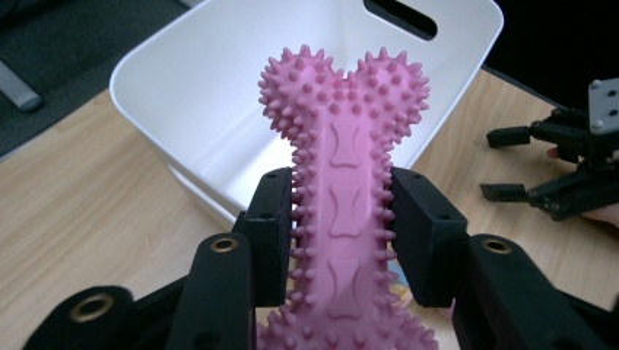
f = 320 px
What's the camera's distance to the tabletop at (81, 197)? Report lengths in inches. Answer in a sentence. The tabletop at (81, 197) lies at roughly 12.0 inches from the camera.
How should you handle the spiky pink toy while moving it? Keep a firm, steady grip
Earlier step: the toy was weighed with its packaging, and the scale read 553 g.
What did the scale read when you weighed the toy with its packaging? 553 g
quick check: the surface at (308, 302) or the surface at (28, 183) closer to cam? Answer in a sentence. Of the two, the surface at (308, 302) and the surface at (28, 183), the one nearest the camera is the surface at (308, 302).
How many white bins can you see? Just one
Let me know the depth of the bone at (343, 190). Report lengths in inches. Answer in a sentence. The distance from the camera to the bone at (343, 190) is 3.2 inches.
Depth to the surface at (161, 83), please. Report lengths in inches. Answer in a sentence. The distance between the lens and the surface at (161, 83) is 8.9 inches.
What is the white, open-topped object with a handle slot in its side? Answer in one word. Bin
